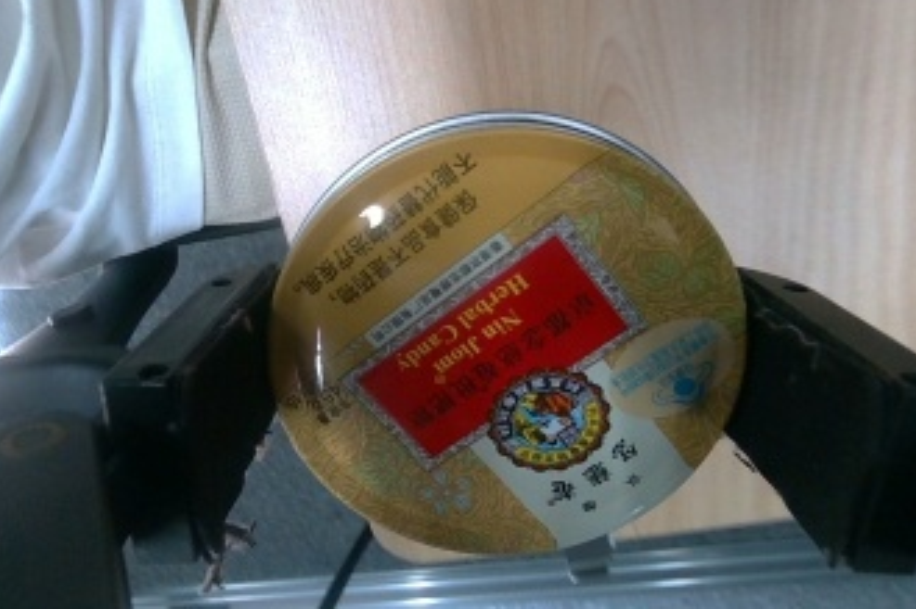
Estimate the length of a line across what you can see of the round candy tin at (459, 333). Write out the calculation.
Physical size ≈ 6.5 cm
Endpoints: (274, 333), (744, 333)
Size in pixels = 744 − 274 = 470 px
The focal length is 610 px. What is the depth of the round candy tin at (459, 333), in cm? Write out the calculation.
Depth = focal length × physical size / size in pixels = 610 × 6.5 / 470 = 8.4 cm
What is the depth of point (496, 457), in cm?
8.7
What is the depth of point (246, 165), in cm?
27.7
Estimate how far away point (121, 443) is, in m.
0.065
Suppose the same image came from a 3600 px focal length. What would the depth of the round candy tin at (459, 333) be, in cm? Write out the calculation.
Depth = focal length × physical size / size in pixels = 3600 × 6.5 / 470 = 49.8 cm
